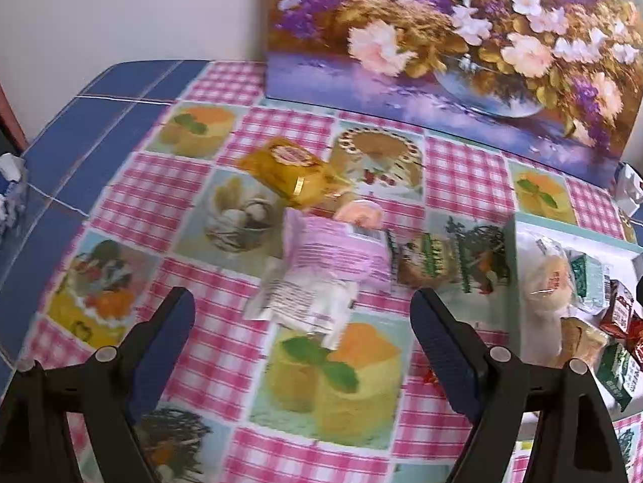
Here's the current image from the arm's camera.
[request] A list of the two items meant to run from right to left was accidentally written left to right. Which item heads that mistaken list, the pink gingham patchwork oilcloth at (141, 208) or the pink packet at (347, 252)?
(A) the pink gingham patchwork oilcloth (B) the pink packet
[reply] A
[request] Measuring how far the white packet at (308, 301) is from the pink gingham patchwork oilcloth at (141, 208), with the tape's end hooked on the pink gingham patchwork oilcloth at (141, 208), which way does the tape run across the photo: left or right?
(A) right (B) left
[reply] A
